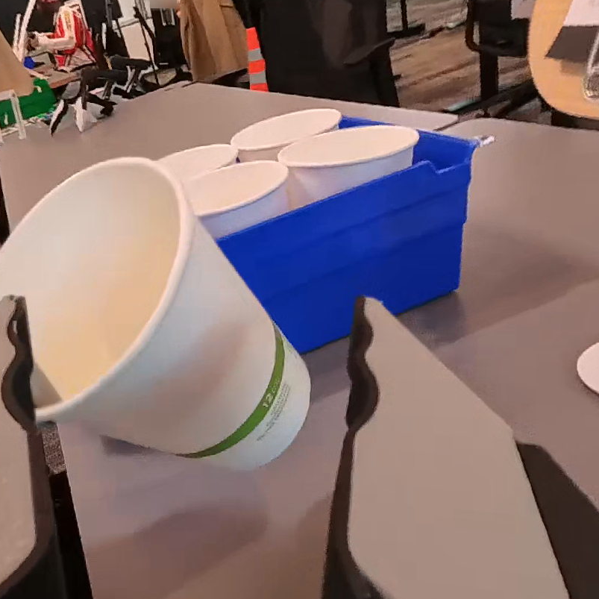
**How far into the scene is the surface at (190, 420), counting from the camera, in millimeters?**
186 mm

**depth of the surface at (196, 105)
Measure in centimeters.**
136 cm

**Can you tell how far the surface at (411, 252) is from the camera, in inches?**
16 in

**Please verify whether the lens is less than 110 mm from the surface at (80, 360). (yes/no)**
No

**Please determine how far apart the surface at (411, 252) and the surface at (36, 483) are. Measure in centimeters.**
36 cm

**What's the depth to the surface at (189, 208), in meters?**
0.17 m

